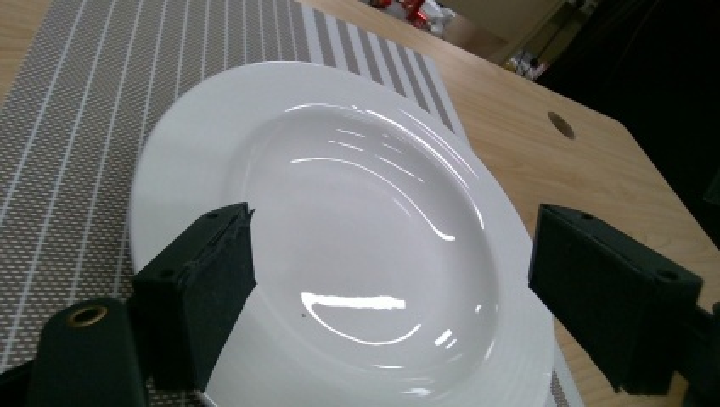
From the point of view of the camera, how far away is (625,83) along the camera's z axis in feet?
4.316

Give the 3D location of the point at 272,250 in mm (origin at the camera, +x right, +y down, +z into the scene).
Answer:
(-40, 21, 170)

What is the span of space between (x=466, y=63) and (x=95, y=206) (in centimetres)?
41.0

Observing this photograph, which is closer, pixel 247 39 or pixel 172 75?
pixel 172 75

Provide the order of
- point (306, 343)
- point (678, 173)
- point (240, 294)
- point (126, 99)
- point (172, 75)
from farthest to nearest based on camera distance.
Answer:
point (678, 173) → point (172, 75) → point (126, 99) → point (306, 343) → point (240, 294)

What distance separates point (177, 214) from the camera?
0.128 meters

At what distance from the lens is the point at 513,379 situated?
0.164 m

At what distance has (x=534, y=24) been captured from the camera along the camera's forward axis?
1.757 meters

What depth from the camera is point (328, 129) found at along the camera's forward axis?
0.213 m

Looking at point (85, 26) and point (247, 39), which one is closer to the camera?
point (85, 26)

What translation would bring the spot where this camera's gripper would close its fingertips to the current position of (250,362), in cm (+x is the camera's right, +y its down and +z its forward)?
(-4.4, 4.3, 0.2)

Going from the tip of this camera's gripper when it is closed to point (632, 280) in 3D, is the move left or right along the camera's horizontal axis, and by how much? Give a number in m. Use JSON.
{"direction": "right", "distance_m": 0.042}

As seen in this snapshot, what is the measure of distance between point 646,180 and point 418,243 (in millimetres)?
504

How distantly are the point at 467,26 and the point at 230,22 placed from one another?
2.095m

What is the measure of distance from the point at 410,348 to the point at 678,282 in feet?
0.420

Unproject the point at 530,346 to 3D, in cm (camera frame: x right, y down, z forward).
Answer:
(8.3, 7.0, 17.8)

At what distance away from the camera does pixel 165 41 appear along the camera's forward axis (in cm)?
21.6

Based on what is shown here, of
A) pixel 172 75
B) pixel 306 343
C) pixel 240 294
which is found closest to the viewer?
pixel 240 294

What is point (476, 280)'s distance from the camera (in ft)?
0.677

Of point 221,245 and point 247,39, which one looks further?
point 247,39

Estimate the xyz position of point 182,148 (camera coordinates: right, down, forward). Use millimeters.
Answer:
(-69, -22, 142)

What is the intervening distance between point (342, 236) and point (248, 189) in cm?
5.5

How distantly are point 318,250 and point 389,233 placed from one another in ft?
0.162

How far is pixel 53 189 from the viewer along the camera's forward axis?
144mm

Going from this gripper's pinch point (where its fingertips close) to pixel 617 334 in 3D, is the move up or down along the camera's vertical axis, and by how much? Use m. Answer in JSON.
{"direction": "down", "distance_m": 0.019}

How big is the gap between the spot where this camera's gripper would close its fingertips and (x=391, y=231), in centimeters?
10.4

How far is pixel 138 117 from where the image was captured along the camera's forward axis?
0.589ft
